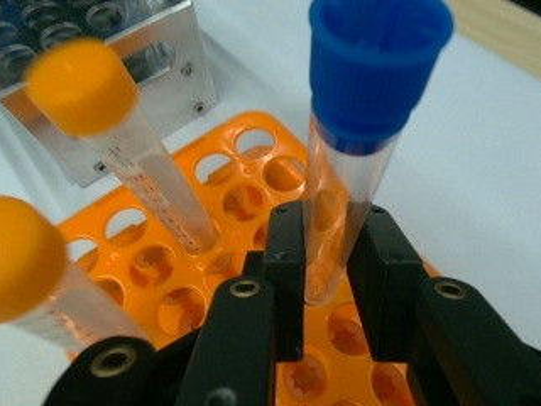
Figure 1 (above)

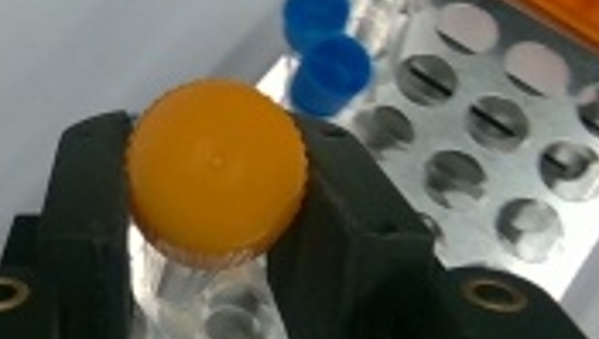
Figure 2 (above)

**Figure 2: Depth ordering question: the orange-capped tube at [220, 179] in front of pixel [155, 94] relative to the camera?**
yes

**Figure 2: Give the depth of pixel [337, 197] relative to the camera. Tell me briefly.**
0.086 m.

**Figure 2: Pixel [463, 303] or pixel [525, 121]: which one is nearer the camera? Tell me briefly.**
Pixel [463, 303] is nearer the lens.

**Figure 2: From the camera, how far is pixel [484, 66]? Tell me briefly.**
0.242 m, roughly.

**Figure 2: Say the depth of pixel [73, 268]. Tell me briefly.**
The depth is 0.072 m.

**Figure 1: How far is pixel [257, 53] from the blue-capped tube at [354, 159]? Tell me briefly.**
Approximately 0.245 m.

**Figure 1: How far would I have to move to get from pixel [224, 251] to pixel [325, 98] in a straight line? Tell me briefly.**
About 0.108 m apart.

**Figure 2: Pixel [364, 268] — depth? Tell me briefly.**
That's 0.079 m.

